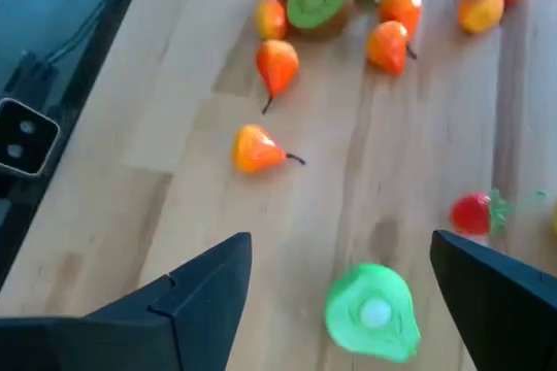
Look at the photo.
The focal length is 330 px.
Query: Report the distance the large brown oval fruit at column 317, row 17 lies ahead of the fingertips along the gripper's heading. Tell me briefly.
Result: Something like 16.9 centimeters.
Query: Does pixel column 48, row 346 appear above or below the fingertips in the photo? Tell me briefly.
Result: In the photo, pixel column 48, row 346 is below the fingertips.
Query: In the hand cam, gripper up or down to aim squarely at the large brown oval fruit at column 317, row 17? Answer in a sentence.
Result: Camera frame says up.
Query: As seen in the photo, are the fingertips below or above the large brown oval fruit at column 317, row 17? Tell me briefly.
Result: In the photo, the fingertips are below the large brown oval fruit at column 317, row 17.
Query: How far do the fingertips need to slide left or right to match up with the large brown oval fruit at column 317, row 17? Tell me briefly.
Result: 1.0 centimeters left, approximately.
